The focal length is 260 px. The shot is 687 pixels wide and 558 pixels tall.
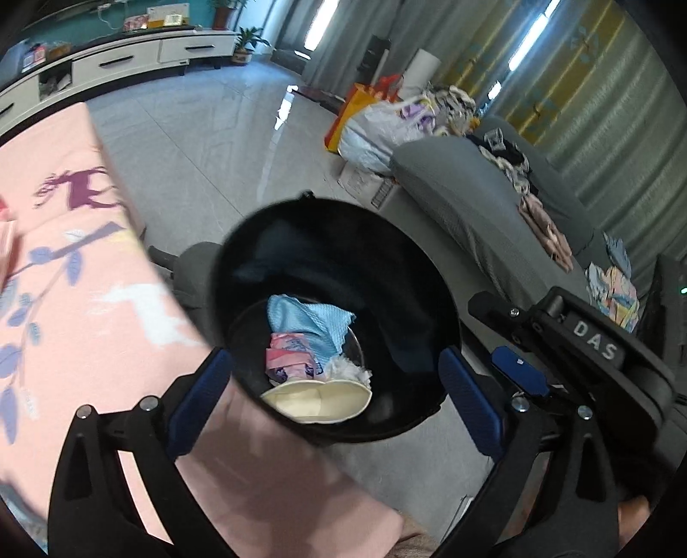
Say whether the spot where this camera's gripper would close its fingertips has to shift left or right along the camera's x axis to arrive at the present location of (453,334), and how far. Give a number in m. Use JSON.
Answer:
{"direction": "right", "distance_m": 0.117}

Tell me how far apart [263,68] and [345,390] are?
2.535 m

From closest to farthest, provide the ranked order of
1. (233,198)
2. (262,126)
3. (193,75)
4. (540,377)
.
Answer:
(540,377) → (233,198) → (262,126) → (193,75)

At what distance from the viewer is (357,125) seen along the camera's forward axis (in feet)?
2.691

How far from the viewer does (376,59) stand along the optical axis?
1.222 metres

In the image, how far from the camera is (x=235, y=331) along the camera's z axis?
32.0 centimetres

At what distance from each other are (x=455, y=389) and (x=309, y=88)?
7.281 ft

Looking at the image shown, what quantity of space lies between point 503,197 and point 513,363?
687 millimetres

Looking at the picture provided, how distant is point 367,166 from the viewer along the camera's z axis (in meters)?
0.875

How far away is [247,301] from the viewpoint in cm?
33.4

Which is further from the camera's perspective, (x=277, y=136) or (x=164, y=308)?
(x=277, y=136)

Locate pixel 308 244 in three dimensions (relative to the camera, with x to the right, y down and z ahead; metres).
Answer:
(-0.028, -0.036, 0.292)

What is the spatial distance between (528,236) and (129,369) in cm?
81.0

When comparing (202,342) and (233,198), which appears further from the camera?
(233,198)

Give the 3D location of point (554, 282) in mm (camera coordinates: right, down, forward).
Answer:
(561, 17, 496)

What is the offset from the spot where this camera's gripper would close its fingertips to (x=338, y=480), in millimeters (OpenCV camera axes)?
(3, 95, 0)

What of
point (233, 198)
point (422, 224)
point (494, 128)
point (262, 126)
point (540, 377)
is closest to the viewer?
point (540, 377)

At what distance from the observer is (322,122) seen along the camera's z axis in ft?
4.519

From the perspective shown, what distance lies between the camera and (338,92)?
173.7 centimetres

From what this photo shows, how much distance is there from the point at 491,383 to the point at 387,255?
0.755 ft

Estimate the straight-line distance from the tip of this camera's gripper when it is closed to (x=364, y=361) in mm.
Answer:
249

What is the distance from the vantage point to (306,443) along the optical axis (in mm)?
139

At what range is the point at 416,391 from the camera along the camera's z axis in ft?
0.771

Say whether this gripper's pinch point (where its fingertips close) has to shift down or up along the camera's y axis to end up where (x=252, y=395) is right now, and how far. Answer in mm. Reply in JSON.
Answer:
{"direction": "down", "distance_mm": 32}

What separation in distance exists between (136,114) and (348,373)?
1483 mm

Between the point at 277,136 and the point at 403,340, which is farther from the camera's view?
the point at 277,136

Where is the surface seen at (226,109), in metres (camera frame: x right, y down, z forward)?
(-0.572, -0.882, 1.110)
